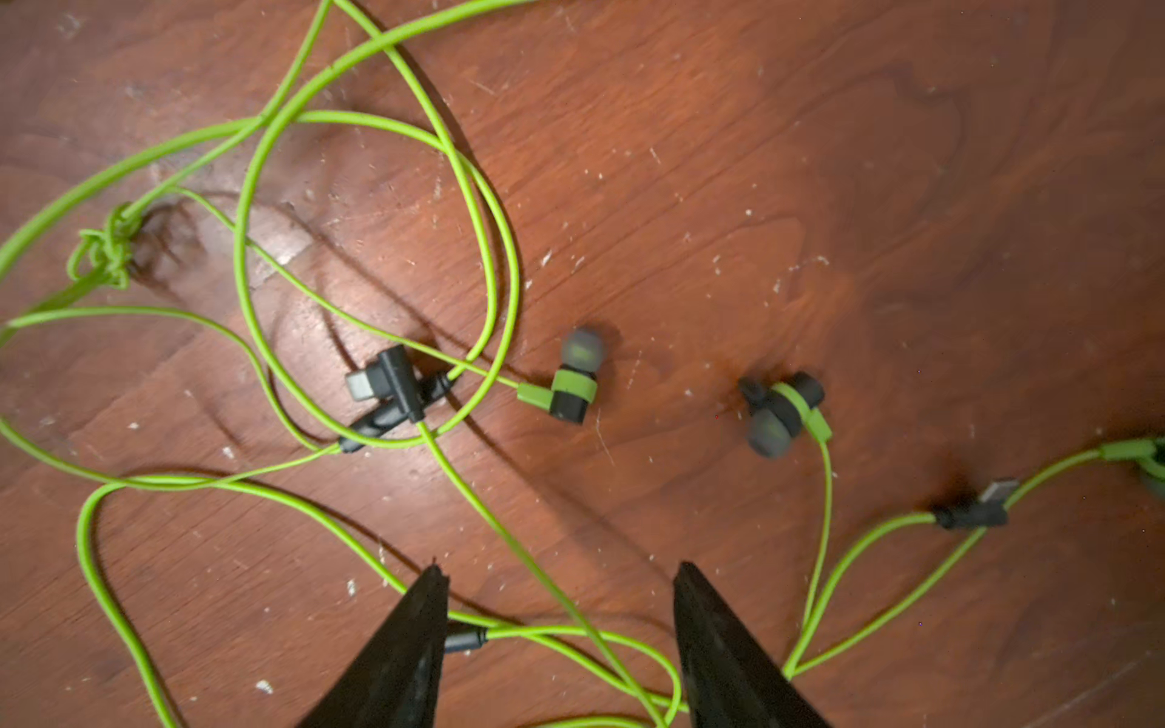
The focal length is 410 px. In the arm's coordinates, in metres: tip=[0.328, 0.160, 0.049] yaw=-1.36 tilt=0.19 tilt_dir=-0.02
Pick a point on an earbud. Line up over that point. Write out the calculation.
Earbud: at (783, 407)
Where the gripper would land: (560, 501)
Gap right in the picture ≈ 0.058 m
Gap up in the picture ≈ 0.034 m
Picture right, in the arm's axes = (cos(yaw), sin(yaw)) = (cos(-1.36), sin(-1.36)) = (0.209, -0.978)
Picture up, in the arm's axes = (-sin(yaw), cos(yaw)) = (0.978, 0.209)
Move = gap right × picture right + gap up × picture up = 0.058 × (0.209, -0.978) + 0.034 × (0.978, 0.209) = (0.045, -0.050) m
New position = tip + move = (0.328, 0.160) + (0.045, -0.050) = (0.373, 0.110) m
Distance to move = √(0.045² + (-0.050)²) = 0.067 m
Lined up to begin with (within 0.02 m)? 0.067 ≥ 0.02, so no
